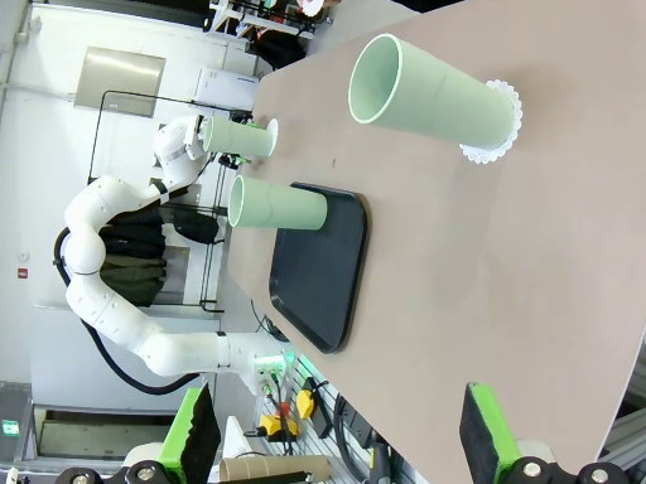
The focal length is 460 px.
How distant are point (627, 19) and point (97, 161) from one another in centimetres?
449.8

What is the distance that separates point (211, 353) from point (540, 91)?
1.004 m

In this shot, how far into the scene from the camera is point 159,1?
13.033ft

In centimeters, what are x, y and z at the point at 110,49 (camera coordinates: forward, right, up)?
(387.3, -206.5, 189.4)

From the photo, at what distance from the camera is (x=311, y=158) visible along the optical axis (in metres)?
0.897

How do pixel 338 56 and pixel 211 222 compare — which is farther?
pixel 211 222

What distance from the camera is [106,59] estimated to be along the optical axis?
12.741 ft

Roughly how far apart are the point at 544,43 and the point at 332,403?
0.853m

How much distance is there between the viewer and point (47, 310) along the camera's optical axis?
378.5cm

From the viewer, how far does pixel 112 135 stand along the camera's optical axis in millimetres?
4053

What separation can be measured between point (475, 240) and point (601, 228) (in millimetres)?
157

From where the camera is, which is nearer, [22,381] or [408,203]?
[408,203]

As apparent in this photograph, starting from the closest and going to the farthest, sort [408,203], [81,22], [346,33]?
[408,203], [346,33], [81,22]

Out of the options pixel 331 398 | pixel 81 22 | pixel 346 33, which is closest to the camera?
pixel 331 398

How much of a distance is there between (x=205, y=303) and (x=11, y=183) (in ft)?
7.809

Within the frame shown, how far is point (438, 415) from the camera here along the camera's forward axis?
49.7 cm

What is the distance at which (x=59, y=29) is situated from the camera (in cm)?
362.4

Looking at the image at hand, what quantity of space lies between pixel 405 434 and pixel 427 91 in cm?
41.3

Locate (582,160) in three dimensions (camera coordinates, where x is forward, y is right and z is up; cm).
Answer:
(36.6, 23.4, 7.7)

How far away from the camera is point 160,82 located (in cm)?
413.7

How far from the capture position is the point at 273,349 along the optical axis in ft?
4.022

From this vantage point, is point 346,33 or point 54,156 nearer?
point 346,33

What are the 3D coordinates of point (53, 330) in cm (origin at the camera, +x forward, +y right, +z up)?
(382.7, -259.7, -82.2)
